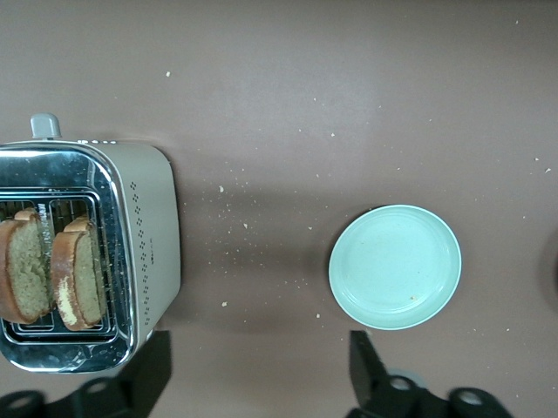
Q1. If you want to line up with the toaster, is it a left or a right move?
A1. left

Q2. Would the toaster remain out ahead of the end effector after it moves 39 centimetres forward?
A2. no

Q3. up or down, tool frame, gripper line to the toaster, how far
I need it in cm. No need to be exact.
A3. up: 8

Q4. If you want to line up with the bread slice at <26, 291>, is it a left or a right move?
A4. left

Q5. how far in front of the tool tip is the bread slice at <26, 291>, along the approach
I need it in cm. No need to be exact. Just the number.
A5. 15

